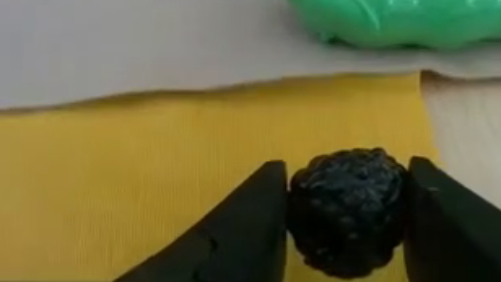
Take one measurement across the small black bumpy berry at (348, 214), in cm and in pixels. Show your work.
True size ≈ 2.4 cm
Endpoints: (348, 149), (348, 277)
Apparent size = 277 − 149 = 128 px
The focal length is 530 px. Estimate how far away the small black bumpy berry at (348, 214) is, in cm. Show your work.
Depth = focal length × true size ÷ apparent size = 530 × 2.4 ÷ 128 = 9.9 cm
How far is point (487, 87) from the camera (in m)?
0.151
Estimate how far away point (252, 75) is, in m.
0.144
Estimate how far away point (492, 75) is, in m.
0.150
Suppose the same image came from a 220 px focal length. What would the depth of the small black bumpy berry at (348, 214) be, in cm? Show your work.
Depth = focal length × true size ÷ apparent size = 220 × 2.4 ÷ 128 = 4.1 cm
